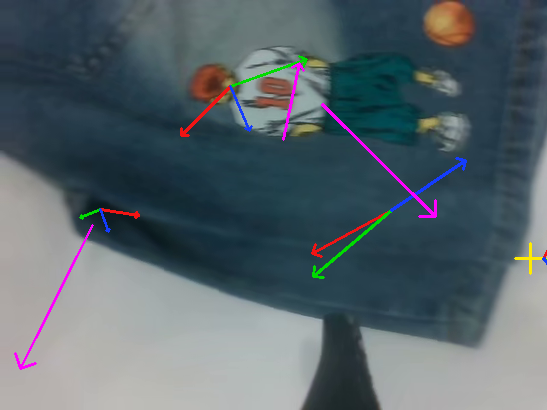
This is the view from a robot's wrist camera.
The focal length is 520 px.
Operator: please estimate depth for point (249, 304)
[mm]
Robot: 321 mm
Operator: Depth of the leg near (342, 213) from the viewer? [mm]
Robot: 320 mm
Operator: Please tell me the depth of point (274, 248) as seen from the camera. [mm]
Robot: 322 mm
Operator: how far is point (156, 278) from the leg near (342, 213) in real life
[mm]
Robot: 123 mm
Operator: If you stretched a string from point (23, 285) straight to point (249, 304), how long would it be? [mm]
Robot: 146 mm
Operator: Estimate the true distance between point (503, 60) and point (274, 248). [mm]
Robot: 184 mm
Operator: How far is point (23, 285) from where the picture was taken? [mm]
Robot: 336 mm
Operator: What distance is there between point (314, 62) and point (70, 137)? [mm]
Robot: 157 mm
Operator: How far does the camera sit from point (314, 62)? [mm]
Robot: 328 mm
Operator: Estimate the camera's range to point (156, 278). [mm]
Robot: 329 mm
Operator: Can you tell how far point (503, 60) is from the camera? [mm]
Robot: 325 mm
